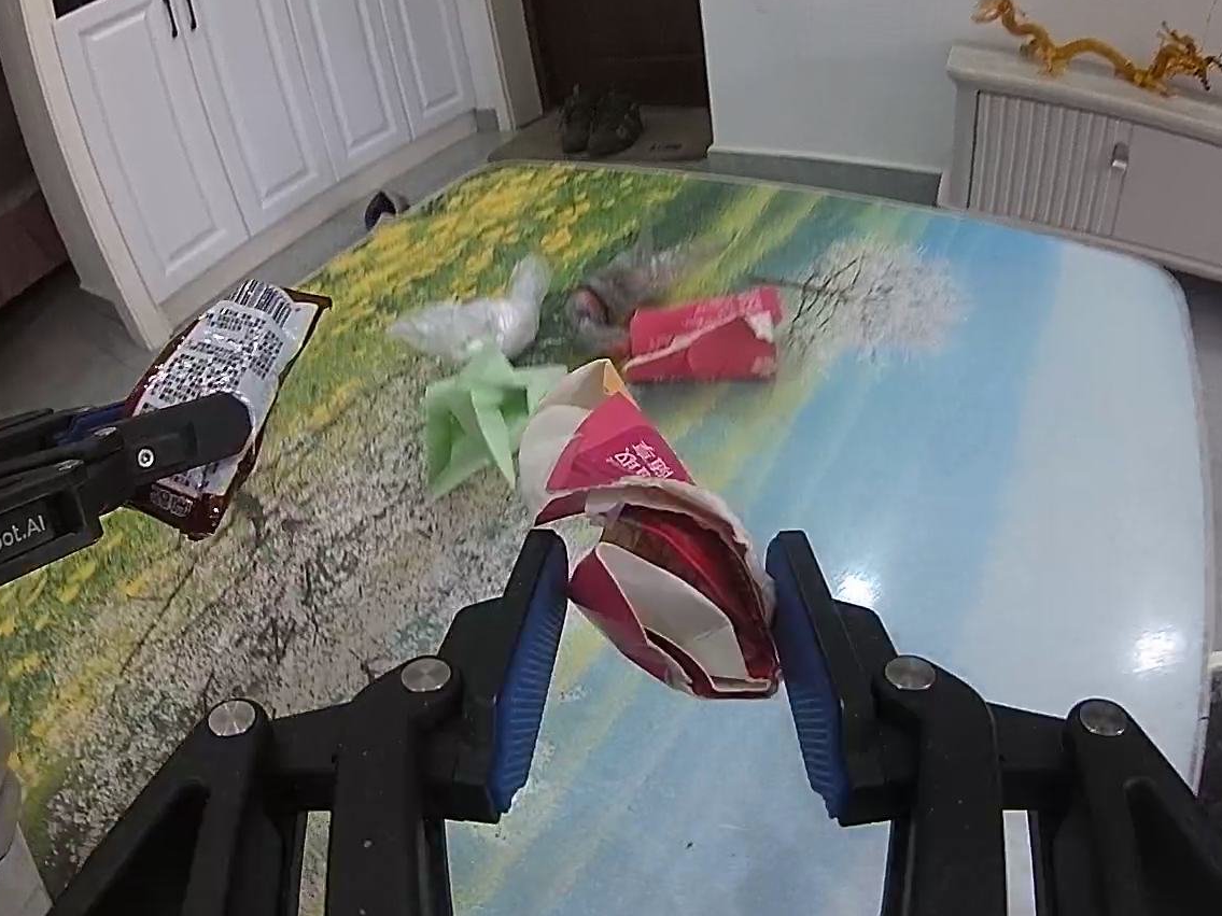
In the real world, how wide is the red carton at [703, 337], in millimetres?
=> 36 millimetres.
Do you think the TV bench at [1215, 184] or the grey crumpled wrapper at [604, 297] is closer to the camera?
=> The grey crumpled wrapper.
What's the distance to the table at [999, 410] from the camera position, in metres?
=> 0.263 metres.
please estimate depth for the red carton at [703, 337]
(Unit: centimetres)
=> 28.2 centimetres.
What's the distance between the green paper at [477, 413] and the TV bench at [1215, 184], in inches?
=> 48.9 inches.
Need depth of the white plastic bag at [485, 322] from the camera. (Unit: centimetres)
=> 31.4 centimetres.
